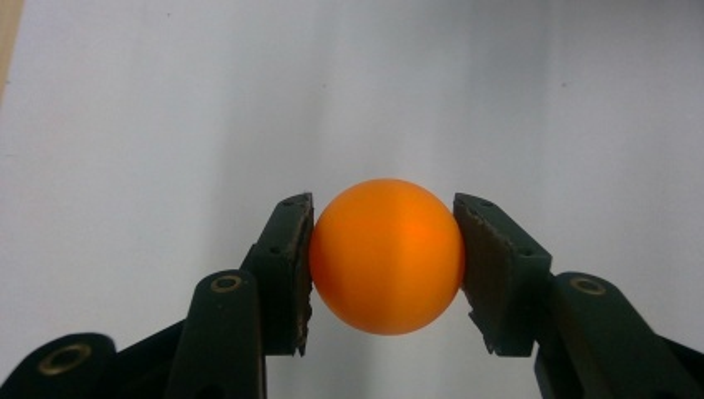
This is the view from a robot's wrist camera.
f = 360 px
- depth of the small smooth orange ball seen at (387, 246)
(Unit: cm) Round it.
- Around 7 cm
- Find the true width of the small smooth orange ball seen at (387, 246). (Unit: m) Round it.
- Around 0.03 m
